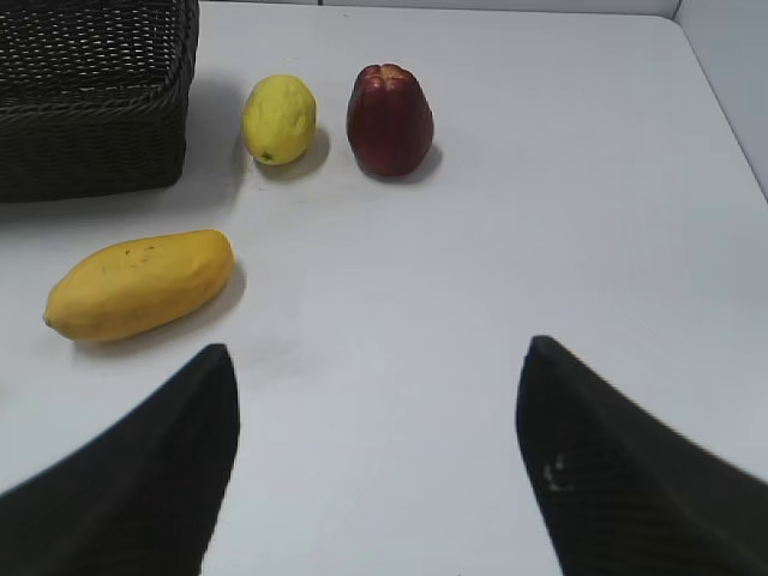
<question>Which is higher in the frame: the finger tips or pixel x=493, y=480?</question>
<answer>the finger tips</answer>
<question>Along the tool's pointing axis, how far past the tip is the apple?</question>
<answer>14.2 inches</answer>
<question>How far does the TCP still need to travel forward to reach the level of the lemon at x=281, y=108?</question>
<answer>14.9 inches</answer>
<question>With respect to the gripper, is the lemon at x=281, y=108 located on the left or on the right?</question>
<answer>left</answer>
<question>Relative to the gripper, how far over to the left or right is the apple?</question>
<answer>right by 0.6 inches</answer>
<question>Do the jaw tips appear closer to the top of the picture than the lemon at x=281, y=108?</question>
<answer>no</answer>
